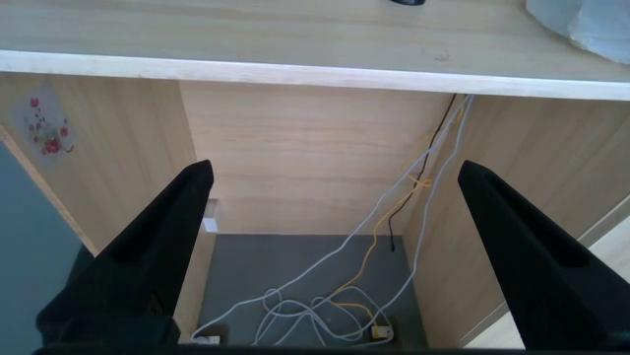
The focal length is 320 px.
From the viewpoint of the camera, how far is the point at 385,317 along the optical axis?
1085mm

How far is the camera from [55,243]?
0.999 meters

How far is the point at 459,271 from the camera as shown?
86.9 cm

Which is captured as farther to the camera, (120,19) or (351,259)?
(351,259)

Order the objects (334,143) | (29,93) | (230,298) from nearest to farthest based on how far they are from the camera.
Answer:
1. (29,93)
2. (334,143)
3. (230,298)

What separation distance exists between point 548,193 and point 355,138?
49.1 centimetres

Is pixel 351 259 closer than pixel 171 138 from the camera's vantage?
No

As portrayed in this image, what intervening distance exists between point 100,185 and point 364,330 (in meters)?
0.886

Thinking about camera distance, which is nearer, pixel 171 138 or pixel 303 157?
pixel 171 138

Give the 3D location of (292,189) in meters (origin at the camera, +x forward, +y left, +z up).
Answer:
(1.079, 0.073, -0.019)

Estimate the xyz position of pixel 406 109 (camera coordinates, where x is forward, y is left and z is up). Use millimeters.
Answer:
(878, -248, 201)

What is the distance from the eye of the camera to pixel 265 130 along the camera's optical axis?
903 millimetres

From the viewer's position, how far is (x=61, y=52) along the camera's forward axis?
0.789 feet

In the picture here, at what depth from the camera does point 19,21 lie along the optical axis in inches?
10.88

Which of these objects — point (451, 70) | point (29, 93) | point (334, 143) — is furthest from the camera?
point (334, 143)

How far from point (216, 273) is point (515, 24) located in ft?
3.616

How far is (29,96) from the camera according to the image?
348 millimetres

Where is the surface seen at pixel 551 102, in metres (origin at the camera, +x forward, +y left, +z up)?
(0.581, -0.428, 0.149)

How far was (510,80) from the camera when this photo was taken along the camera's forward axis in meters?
0.268

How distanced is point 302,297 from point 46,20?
100.8cm

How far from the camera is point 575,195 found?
533 mm

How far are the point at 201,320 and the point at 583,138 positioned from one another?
1097mm

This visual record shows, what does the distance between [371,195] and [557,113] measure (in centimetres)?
62.5
